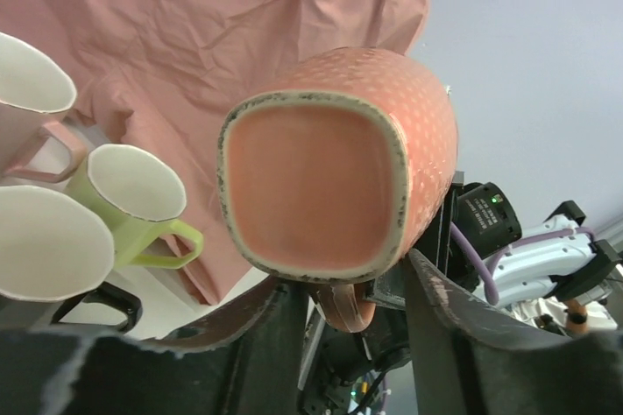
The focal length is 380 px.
Query: Suppose another picture is butted against this photo's left edge. Is the dark pink handle nearer that shared border than the opposite edge?
Result: yes
Query: To crop away whatever lies beyond the glossy ceramic pink mug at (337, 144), on the side opposite the dark pink handle, which edge of the image would you trim, left or right?
Result: right
Query: Suppose the glossy ceramic pink mug were placed in the dark pink handle's spot. Would it appear larger in the camera image than it does now?
Result: no
Query: Would a depth camera at this viewpoint give the glossy ceramic pink mug a greater depth reading than the dark pink handle?
Result: no
